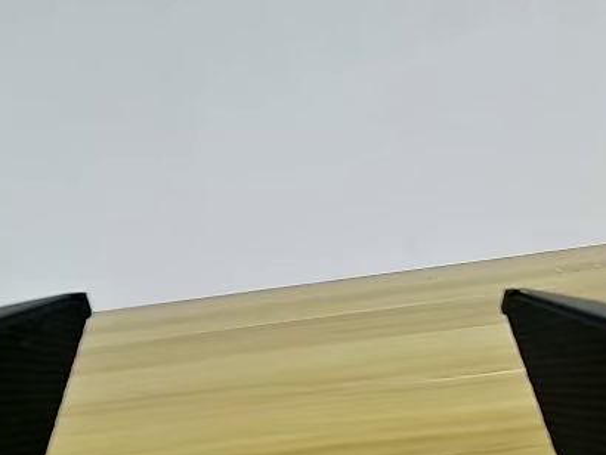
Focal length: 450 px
| dist the spot at pixel x=602, y=421 to the pale wall at x=219, y=83 | 59.0 cm |
| dist the spot at pixel x=526, y=9 to the spot at pixel x=371, y=152 | 24.9 cm |
| the spot at pixel x=386, y=175 ↔ the spot at pixel x=179, y=226 distance | 29.4 cm |
| camera range to the pale wall at x=219, y=83 | 59.6 cm |
